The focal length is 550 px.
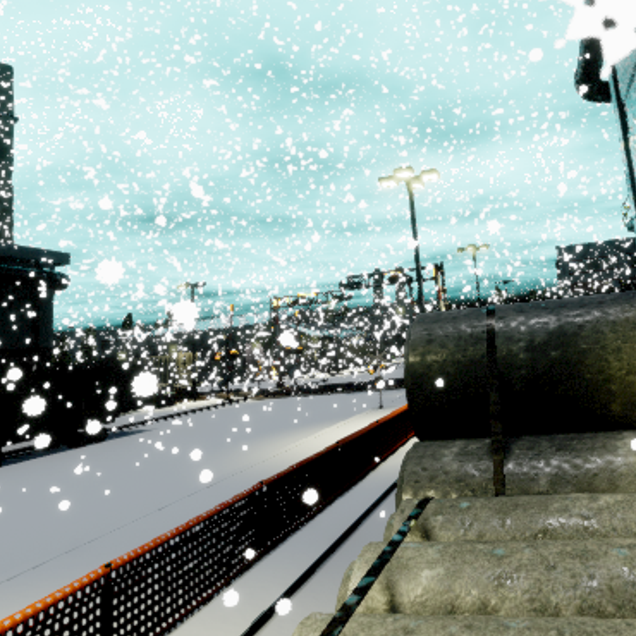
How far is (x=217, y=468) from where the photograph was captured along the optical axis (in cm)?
1949

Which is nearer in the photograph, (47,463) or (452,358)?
(452,358)

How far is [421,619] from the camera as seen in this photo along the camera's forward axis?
3.10m

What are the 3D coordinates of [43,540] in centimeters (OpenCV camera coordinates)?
(-562, 456, 1368)

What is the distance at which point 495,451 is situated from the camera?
6653 mm

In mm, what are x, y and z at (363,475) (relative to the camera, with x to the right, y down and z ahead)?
(1260, 3722, 14094)

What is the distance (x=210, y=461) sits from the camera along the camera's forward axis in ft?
68.8

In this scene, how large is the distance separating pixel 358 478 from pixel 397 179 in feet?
41.5

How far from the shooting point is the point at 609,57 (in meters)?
0.35

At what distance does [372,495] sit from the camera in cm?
1240

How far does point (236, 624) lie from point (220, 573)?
186cm

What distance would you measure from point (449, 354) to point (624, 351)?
2300 millimetres

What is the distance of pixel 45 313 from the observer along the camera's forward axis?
120ft

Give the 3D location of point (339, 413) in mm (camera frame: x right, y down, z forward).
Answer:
(1476, 4943, 31144)

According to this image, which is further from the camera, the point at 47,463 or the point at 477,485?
the point at 47,463

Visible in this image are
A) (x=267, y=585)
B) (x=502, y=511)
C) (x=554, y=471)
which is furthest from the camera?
(x=267, y=585)

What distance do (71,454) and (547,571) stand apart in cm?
2683

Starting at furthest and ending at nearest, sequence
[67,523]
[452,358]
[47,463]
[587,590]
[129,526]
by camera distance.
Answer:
[47,463], [67,523], [129,526], [452,358], [587,590]

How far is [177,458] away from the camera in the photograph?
22.6 m

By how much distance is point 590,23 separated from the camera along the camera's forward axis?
1.16ft

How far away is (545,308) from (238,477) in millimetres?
11113

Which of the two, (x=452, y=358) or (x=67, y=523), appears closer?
(x=452, y=358)

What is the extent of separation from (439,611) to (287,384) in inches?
2304
